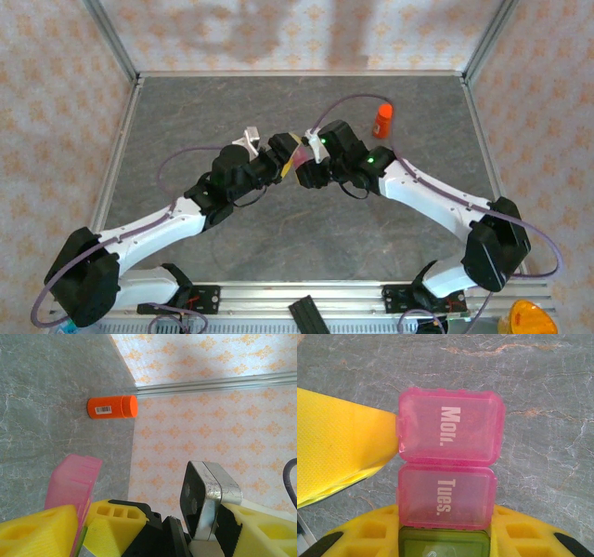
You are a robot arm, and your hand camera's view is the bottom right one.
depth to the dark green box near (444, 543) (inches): 2.9
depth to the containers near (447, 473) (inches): 2.8
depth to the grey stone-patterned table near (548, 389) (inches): 9.5
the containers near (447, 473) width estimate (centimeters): 2.7
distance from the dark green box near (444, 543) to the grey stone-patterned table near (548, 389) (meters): 0.244
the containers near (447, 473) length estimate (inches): 1.6
